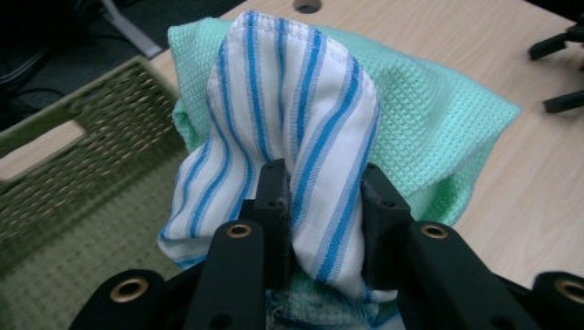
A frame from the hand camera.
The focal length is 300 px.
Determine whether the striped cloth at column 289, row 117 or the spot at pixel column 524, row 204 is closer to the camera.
The striped cloth at column 289, row 117, it seems.

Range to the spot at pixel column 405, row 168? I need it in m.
The camera is 0.103 meters from the spot at pixel column 405, row 168.

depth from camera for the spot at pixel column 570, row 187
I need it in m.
The depth is 0.341 meters.

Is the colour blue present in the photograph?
Yes, it is.

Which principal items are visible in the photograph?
Two cloths, a basket, a table and a black gripper.

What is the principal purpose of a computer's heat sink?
A heat sink draws heat away from components such as the processor in order to keep them cool.

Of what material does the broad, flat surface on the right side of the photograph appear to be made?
It appears to be made of light wood or a wood-look laminate.

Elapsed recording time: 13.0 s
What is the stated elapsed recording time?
The stated elapsed recording time is 13.0 seconds.

